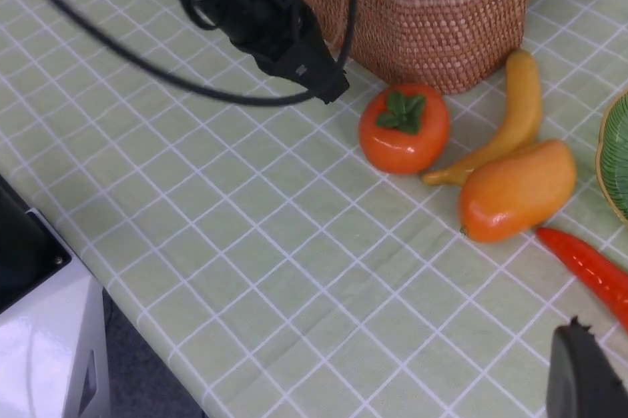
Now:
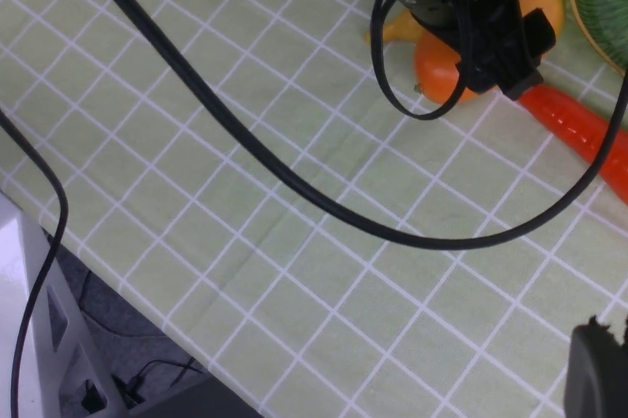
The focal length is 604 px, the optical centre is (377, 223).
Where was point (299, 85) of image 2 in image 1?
[361, 207]
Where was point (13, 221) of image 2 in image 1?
[84, 282]
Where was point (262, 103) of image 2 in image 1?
[327, 216]
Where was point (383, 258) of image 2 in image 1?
[417, 360]
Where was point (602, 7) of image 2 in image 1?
[621, 183]
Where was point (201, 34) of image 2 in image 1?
[285, 156]
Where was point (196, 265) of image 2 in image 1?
[245, 343]
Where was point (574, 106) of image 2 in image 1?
[595, 255]
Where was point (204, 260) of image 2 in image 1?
[254, 340]
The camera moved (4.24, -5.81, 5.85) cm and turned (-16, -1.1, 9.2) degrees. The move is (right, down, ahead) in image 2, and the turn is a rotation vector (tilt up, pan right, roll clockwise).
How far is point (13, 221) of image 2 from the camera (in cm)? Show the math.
Match in image 1: (84, 282)
Lens distortion: small
Without the rotation = (84, 282) rotated by (16, 1.1, -9.2) degrees = (97, 158)
Disparity in x = 97 − 13 = 84 px
Pixels from centre = 97 − 377 = -280 px
Depth = (focal length × move right − pixels from centre × move ahead) / disparity = (604 × 4.24 − (-280) × 5.85) / 84 = (2560.96 − (-1638)) / 84 = 4198.96 / 84 = 50.0 cm
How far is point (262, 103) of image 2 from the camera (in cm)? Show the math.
Match in image 1: (327, 216)
Lens distortion: small
Without the rotation = (327, 216) rotated by (16, 1.1, -9.2) degrees = (322, 51)
Disparity in x = 322 − 262 = 60 px
Pixels from centre = 322 − 377 = -55 px
Depth = (focal length × move right − pixels from centre × move ahead) / disparity = (604 × 4.24 − (-55) × 5.85) / 60 = (2560.96 − (-321.75)) / 60 = 2882.71 / 60 = 48.0 cm
